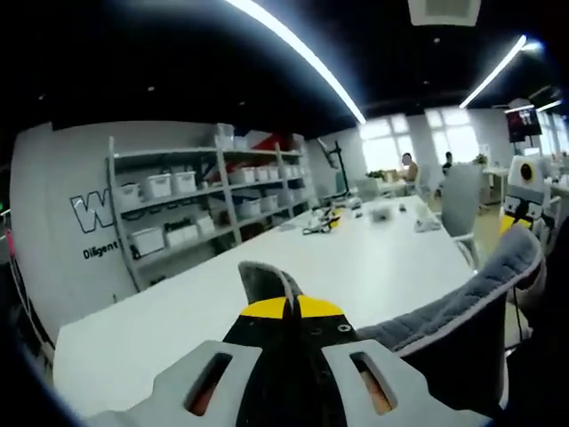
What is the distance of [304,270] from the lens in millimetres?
652

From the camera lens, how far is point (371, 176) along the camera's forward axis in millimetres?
3572

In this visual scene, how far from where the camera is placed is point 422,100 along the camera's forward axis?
3.430m

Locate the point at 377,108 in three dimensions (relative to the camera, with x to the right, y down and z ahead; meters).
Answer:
(2.682, -3.116, 4.565)

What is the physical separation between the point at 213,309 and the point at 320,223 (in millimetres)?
777

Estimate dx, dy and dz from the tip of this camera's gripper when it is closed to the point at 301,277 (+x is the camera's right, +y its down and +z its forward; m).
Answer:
(0.049, 0.165, 0.476)

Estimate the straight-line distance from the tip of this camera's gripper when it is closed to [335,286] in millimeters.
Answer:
429

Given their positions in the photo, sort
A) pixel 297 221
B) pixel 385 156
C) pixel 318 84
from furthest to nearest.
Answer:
pixel 385 156, pixel 318 84, pixel 297 221

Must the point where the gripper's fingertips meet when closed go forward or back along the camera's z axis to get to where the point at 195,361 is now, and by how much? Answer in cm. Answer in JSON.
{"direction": "back", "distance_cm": 8.0}

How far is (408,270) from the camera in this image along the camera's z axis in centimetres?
44.6

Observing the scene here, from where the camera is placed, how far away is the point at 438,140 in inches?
149.33

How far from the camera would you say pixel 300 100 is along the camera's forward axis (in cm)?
347.9

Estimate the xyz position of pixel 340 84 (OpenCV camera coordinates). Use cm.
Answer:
(85.0, -210.1, 246.7)

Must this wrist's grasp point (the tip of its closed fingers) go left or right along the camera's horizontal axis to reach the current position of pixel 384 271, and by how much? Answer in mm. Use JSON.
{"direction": "right", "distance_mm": 292}

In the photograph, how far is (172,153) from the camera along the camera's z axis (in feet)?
6.045

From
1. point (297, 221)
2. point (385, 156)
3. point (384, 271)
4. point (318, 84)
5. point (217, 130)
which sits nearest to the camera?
point (384, 271)

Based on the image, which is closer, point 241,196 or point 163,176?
point 163,176

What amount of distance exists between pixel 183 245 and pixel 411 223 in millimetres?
2199

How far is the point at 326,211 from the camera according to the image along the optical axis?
1.487 metres

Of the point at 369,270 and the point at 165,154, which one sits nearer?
the point at 369,270

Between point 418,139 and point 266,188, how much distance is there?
4.505 m

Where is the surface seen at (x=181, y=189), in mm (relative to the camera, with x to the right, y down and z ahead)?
(-1206, -262, 1891)

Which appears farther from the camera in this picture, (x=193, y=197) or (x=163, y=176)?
(x=193, y=197)

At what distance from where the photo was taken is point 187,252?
2.400 m

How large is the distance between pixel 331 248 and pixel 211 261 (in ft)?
2.118

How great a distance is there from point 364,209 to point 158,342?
154.1 cm

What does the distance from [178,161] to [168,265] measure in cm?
144.7
